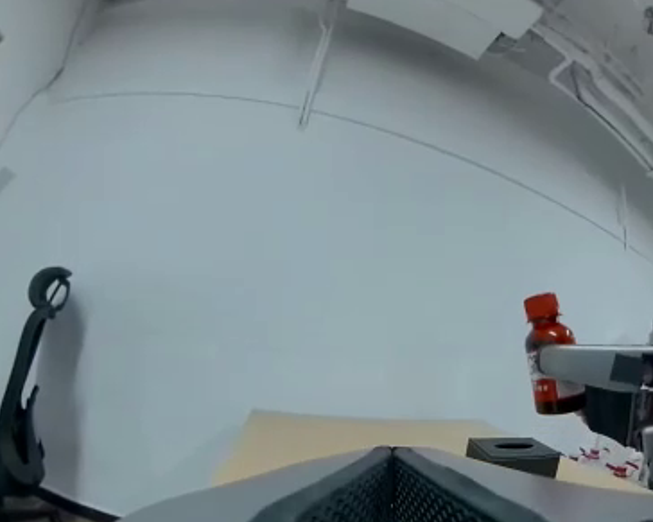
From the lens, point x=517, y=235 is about 4 feet away.
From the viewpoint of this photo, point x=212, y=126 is 4 feet away.
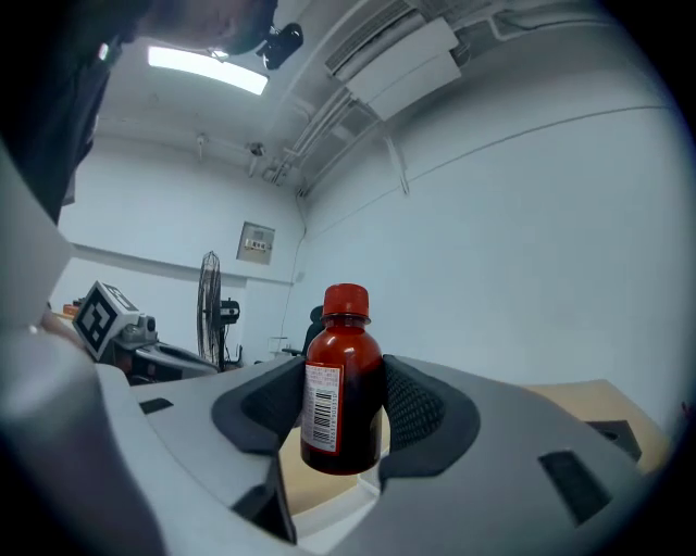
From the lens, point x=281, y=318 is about 7 feet away.
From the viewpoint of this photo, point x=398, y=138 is 4 feet away.
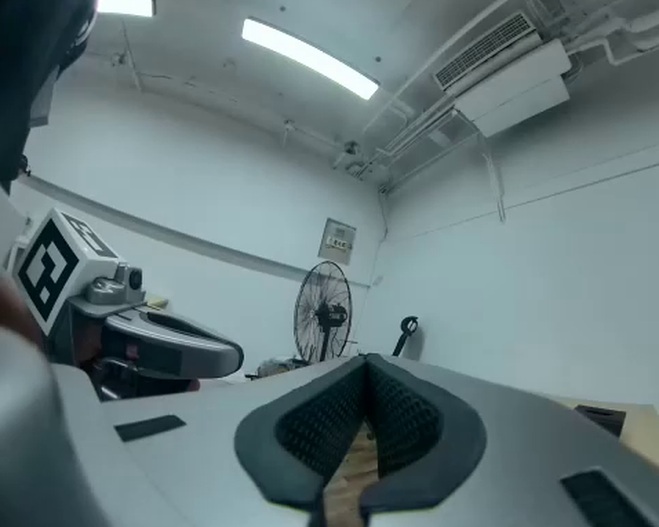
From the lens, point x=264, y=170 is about 8 feet away.
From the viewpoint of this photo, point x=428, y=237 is 7 feet away.
